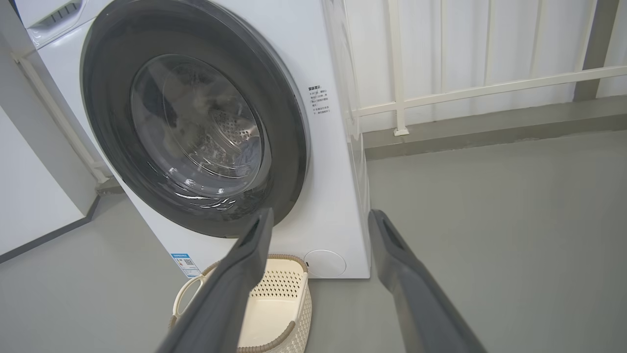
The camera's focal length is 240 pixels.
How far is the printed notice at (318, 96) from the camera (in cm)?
37.2
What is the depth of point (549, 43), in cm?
89.0
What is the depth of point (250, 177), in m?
0.494
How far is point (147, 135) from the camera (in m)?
0.511
